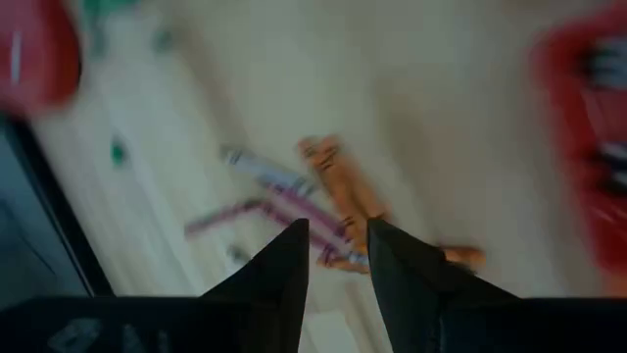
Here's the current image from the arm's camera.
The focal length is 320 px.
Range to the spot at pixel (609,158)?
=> 17.4 centimetres.
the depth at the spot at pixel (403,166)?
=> 22.4 centimetres.
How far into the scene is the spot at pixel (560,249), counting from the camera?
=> 20.0 centimetres.
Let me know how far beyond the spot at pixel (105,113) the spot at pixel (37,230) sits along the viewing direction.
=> 9.4 centimetres.
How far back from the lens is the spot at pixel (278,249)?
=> 7.9 centimetres.
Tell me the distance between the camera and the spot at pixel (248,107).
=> 25.8 centimetres.
